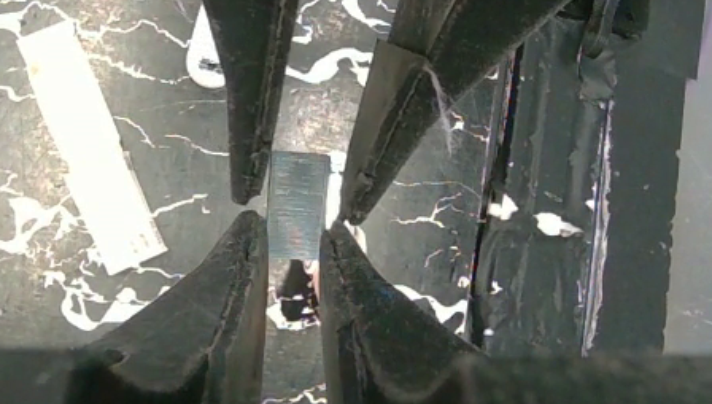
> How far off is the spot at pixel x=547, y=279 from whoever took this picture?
Approx. 42.2 cm.
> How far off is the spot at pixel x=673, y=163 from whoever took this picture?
Approx. 45.3 cm.
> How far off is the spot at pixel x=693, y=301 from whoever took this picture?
Approx. 45.1 cm.
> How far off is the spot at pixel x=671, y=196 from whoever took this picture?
Approx. 45.0 cm.
